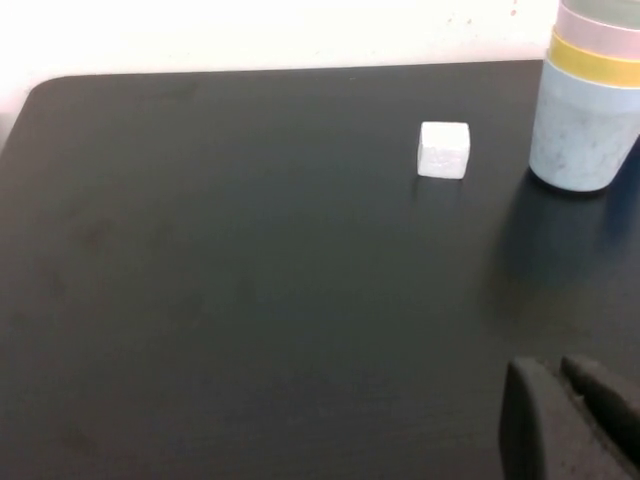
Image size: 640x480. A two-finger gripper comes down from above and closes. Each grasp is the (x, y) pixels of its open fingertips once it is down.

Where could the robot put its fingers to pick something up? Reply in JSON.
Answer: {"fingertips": [[403, 152], [479, 159]]}

